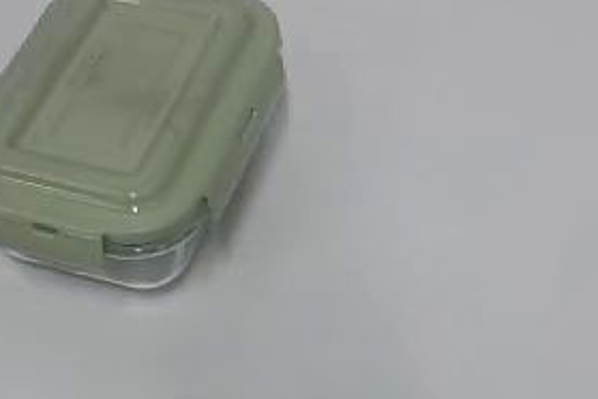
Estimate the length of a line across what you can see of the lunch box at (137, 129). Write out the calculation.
Physical span ≈ 10.9 cm
Endpoints: (20, 48), (235, 197)
Span in pixels = √((235 - 20)² + (197 - 48)²) = 262 px
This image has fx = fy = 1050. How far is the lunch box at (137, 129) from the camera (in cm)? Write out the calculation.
Depth = focal length · physical span / span in pixels = 1050 · 10.9 / 262 = 43.7 cm
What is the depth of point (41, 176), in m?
0.384
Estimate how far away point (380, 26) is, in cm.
50.7
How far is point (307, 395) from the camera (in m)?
0.392
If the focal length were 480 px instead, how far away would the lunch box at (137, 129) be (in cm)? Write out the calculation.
Depth = focal length · physical span / span in pixels = 480 · 10.9 / 262 = 20.0 cm
